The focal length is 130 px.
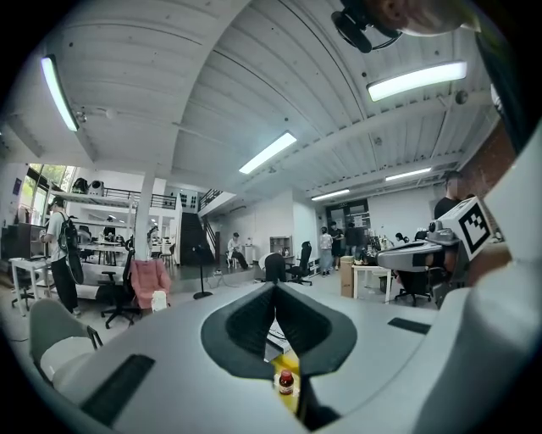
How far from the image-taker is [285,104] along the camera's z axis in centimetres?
131.2

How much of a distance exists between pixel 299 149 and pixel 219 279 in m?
3.465

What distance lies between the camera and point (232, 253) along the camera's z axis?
386.9 cm

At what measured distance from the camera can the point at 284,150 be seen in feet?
7.378

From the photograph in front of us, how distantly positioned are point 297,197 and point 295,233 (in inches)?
45.56

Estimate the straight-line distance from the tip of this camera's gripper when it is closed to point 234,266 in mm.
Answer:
4392

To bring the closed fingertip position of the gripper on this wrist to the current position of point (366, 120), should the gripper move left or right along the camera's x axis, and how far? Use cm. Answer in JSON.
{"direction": "right", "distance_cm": 137.0}

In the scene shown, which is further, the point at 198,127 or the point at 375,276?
the point at 375,276

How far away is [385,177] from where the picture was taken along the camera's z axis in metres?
2.427

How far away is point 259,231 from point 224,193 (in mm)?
1914

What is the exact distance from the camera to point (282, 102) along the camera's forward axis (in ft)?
4.232

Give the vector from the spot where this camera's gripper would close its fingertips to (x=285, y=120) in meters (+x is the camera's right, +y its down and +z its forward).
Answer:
(0.171, -1.457, 1.469)

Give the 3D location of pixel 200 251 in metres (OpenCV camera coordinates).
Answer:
(-1.504, 0.678, 2.399)

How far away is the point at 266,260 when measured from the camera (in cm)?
276.9

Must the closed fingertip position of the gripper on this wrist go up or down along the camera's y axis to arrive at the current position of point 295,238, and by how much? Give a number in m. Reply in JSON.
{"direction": "down", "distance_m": 0.533}

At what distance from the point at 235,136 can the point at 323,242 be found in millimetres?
3719

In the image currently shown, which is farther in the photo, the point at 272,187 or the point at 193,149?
the point at 272,187

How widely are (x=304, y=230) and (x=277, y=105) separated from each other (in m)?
3.405

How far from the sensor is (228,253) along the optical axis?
3.946m

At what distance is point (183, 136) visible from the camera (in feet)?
5.399

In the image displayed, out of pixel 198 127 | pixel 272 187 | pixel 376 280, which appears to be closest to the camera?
pixel 198 127

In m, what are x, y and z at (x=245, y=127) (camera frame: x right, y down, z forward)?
(-0.424, -1.371, 1.676)

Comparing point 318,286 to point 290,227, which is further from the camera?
point 290,227

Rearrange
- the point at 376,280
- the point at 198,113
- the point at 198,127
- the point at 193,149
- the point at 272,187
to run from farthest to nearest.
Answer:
the point at 272,187
the point at 376,280
the point at 193,149
the point at 198,127
the point at 198,113

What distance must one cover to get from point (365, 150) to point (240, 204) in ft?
15.263

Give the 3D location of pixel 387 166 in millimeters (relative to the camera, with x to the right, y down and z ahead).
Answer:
(2908, -1326, 2502)

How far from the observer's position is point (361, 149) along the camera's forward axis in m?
2.087
